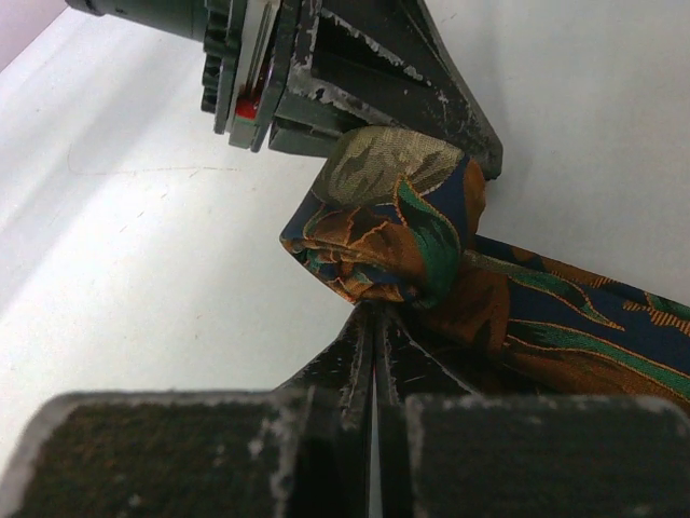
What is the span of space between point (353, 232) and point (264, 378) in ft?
0.236

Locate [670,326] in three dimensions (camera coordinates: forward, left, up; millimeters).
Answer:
(108, -80, -17)

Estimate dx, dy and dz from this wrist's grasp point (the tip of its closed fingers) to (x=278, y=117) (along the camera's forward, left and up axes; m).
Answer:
(0.004, 0.031, 0.064)

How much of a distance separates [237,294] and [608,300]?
0.135 m

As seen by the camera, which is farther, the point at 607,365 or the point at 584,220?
the point at 584,220

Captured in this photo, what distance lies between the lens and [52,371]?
0.689 ft

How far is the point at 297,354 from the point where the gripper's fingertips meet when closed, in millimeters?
33

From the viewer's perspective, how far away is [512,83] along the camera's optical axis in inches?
7.71

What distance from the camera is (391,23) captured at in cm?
13.7

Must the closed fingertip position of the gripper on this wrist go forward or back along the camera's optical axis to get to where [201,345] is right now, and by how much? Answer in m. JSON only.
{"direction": "forward", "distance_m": 0.035}

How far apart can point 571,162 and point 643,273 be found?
0.050 meters

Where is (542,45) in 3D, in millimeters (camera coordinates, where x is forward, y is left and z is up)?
(202, -89, 96)

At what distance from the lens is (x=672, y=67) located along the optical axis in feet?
0.547

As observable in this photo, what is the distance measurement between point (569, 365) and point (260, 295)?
117mm

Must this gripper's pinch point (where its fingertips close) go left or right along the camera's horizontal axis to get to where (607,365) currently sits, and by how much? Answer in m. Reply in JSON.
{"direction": "right", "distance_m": 0.054}

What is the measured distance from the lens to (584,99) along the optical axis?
175 mm

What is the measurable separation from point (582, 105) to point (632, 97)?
0.017 meters

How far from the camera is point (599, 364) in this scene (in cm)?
10.8

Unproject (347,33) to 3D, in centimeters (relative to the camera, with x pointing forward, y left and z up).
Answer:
(13.0, -0.1, 6.3)

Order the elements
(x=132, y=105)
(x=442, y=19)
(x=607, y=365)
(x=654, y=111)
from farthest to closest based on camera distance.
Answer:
1. (x=132, y=105)
2. (x=442, y=19)
3. (x=654, y=111)
4. (x=607, y=365)

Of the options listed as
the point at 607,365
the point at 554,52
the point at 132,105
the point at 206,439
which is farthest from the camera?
the point at 132,105

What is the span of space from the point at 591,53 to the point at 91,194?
27.7cm

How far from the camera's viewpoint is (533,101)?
0.185m

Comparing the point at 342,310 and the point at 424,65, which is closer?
the point at 424,65

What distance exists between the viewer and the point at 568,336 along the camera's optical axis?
0.376 feet

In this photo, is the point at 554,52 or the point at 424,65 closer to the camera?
the point at 424,65

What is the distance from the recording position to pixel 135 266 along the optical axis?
22.9cm
